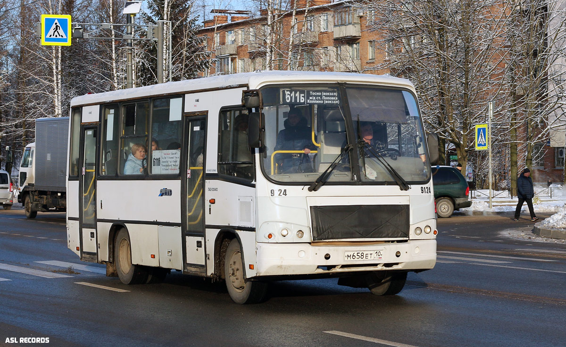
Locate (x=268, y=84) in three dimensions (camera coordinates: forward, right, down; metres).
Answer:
(9.66, -0.16, -1.01)

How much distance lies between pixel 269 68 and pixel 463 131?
9.46 metres

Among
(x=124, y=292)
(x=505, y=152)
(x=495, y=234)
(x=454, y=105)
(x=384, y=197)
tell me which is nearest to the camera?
(x=384, y=197)

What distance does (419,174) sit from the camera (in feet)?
33.1

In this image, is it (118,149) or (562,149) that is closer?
(118,149)

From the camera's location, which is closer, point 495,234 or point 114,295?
point 114,295

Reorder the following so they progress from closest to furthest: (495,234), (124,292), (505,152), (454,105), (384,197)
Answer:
(384,197)
(124,292)
(495,234)
(454,105)
(505,152)

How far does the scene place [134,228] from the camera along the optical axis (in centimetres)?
1218

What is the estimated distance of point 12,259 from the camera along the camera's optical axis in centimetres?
1645

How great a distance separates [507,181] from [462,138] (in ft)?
61.3

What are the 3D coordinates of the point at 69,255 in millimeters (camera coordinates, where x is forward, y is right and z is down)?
(17203, -4328, 1674)

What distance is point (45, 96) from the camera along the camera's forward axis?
5553cm

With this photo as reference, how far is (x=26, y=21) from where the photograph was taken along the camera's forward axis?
57281 millimetres

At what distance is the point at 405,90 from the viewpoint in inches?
409

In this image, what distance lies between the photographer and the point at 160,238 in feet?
37.7

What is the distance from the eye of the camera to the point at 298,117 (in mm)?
9609

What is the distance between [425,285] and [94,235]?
5.17 metres

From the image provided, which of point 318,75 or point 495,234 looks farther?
point 495,234

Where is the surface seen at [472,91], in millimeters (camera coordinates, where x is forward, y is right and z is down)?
(37281, 8343, -3607)

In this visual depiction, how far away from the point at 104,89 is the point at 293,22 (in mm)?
16942

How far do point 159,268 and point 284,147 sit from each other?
12.8ft

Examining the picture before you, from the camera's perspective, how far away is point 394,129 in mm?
10070

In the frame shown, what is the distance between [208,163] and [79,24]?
54.2 ft
